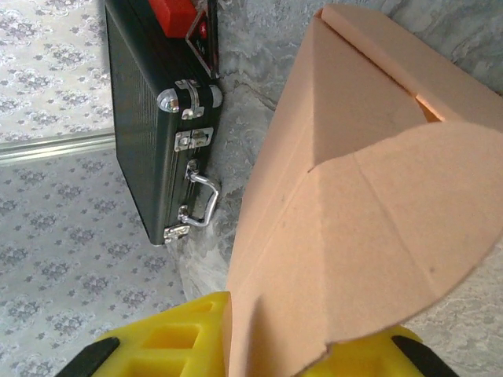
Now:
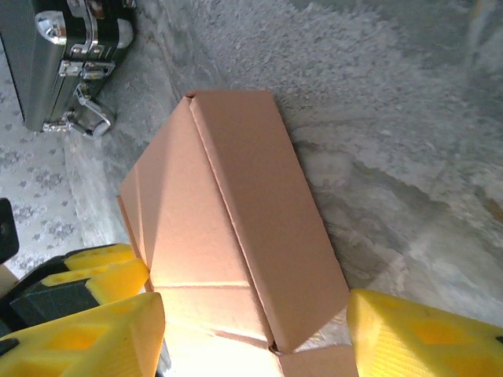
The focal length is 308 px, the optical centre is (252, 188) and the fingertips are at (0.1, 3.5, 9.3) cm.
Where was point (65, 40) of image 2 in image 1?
[178, 109]
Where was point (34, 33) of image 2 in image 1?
[156, 120]
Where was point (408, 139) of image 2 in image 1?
out of view
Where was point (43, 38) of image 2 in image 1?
[163, 111]
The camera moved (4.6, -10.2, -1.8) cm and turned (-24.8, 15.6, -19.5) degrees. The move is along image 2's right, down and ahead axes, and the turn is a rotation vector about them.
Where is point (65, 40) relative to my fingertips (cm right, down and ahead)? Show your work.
Match in image 1: (178, 109)
Lens distortion: small
Without the rotation = (178, 109) rotated by (24.8, -15.6, 19.5) degrees = (118, -133)
Parallax in y = -133 - 40 = -173 px
Pixels from centre = -133 - 188 = -321 px
Depth = (focal length · move down - pixels from centre · move ahead) / parallax = (308 · (-10.2) - (-321) · (-1.8)) / (-173) = (-3141.6 - 577.8) / (-173) = -3719.4 / (-173) = 21.5 cm
Right of the camera ≈ -13.2 cm
Down from the camera ≈ -10.5 cm
Offset = (right, down, depth) - fingertips = (-13.2, -10.5, 21.5) - (0.1, 3.5, 9.3) = (-13.3, -14.0, 12.2) cm
Between the fingers? no
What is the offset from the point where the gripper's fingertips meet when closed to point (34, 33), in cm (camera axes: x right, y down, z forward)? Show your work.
Match in image 1: (156, 120)
Lens distortion: small
Without the rotation = (156, 120) rotated by (24.8, -15.6, 19.5) degrees = (81, -133)
Parallax in y = -133 - 33 = -166 px
Pixels from centre = -133 - 188 = -321 px
Depth = (focal length · move down - pixels from centre · move ahead) / parallax = (308 · (-10.2) - (-321) · (-1.8)) / (-166) = (-3141.6 - 577.8) / (-166) = -3719.4 / (-166) = 22.4 cm
Right of the camera ≈ -16.0 cm
Down from the camera ≈ -11.5 cm
Offset = (right, down, depth) - fingertips = (-16.0, -11.5, 22.4) - (0.1, 3.5, 9.3) = (-16.1, -15.0, 13.1) cm
Between the fingers? no
